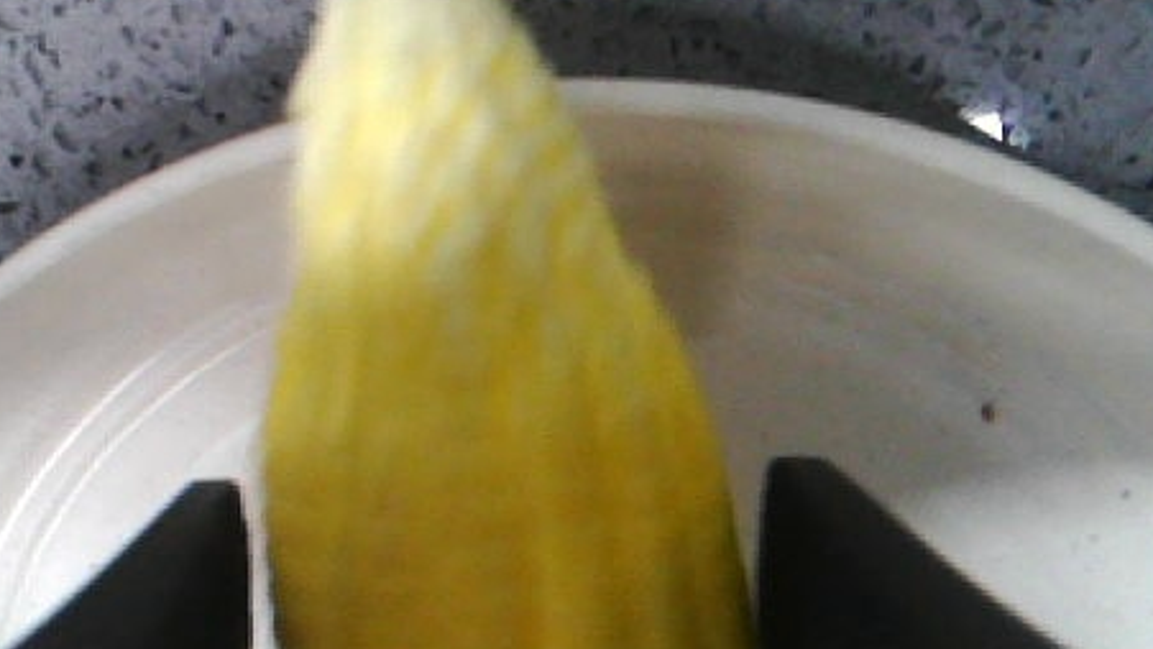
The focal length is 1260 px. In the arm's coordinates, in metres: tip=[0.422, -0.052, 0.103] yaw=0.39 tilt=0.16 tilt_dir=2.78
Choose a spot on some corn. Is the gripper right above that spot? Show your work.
Corn: at (512, 594)
Where the gripper would land: (504, 554)
Error right in the picture ≈ 0.002 m
Error up in the picture ≈ 0.006 m (measured parallel to the ground, though from here the point appears below the landing spot)
Picture right, in the arm's axes = (cos(yaw), sin(yaw)) = (cos(0.39), sin(0.39)) = (0.925, 0.380)
Picture up, in the arm's axes = (-sin(yaw), cos(yaw)) = (-0.380, 0.925)
Move = error right * picture right + error up * picture up = 0.002 * (0.925, 0.380) + 0.006 * (-0.380, 0.925) = (0.000, 0.006) m
Target = tip + move = (0.422, -0.052) + (0.000, 0.006) = (0.422, -0.046) m
Length of the move = sqrt(0.000^2 + 0.006^2) = 0.006 m
Lined up (within 0.02 m)? 0.006 < 0.02, so yes
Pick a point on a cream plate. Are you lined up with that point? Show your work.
Cream plate: at (908, 307)
Where the gripper would land: (504, 554)
Error right in the picture ≈ 0.041 m
Error up in the picture ≈ 0.019 m
Picture right, in the arm's axes = (cos(yaw), sin(yaw)) = (cos(0.39), sin(0.39)) = (0.925, 0.380)
Picture up, in the arm's axes = (-sin(yaw), cos(yaw)) = (-0.380, 0.925)
Move = error right * picture right + error up * picture up = 0.041 * (0.925, 0.380) + 0.019 * (-0.380, 0.925) = (0.031, 0.033) m
Target = tip + move = (0.422, -0.052) + (0.031, 0.033) = (0.453, -0.019) m
Length of the move = sqrt(0.031^2 + 0.033^2) = 0.045 m
Lined up (within 0.02 m)? 0.045 >= 0.02, so no
